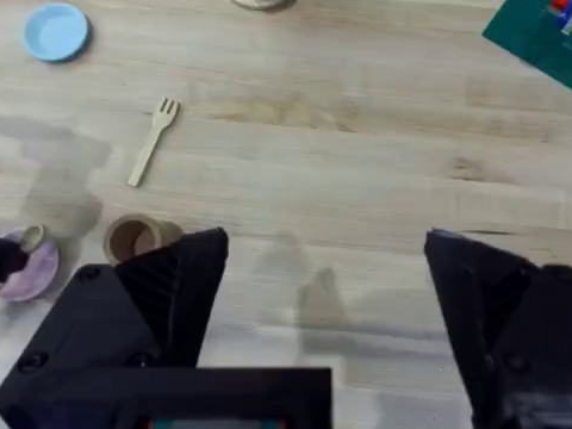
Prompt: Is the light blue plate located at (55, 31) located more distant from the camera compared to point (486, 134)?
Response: Yes.

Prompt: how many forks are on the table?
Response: There is one fork on the table.

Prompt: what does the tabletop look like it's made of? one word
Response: Wood

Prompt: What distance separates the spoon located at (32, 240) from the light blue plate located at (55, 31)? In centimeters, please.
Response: 26.3 centimetres

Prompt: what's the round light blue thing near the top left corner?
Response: It looks like a small plate or shallow dish.

